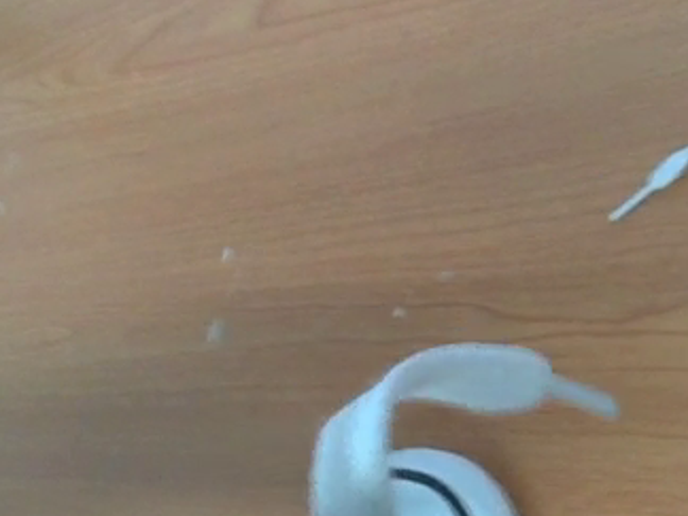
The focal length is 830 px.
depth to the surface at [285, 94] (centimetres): 42.9
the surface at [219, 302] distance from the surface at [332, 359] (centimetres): 7.7
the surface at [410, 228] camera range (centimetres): 35.7
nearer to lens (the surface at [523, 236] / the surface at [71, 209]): surface at [523, 236]
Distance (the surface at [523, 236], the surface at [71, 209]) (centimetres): 28.7
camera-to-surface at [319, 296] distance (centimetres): 37.2
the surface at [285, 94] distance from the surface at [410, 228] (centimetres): 11.5
